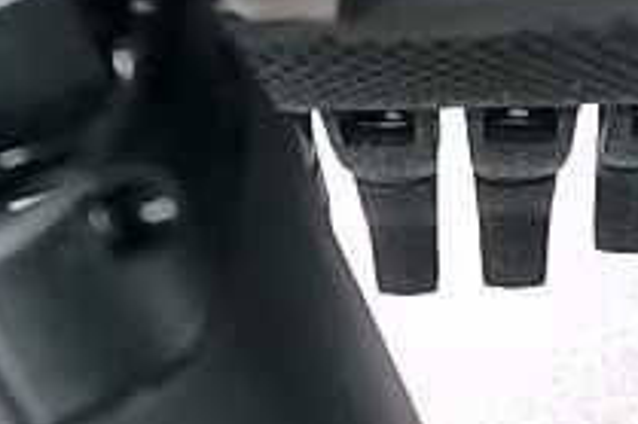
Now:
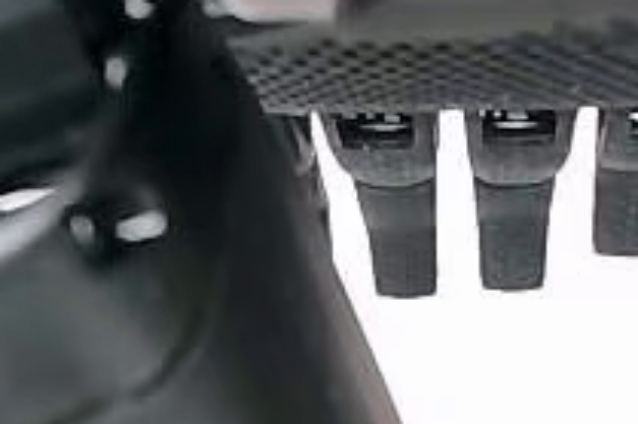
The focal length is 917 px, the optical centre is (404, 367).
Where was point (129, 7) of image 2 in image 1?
on the gripper
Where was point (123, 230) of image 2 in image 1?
moved
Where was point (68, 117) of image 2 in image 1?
on the gripper
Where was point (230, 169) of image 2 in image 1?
on the gripper
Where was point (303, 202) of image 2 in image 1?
on the gripper
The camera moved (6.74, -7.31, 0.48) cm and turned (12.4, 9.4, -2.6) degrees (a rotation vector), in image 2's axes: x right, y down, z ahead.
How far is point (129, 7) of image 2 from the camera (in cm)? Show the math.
Same point in image 1: it moves with the camera, so can't triangulate
Depth by eye ≈ 5.9 cm
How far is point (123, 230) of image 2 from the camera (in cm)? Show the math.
Same point in image 1: it moved, so can't triangulate
Depth by eye ≈ 5.8 cm
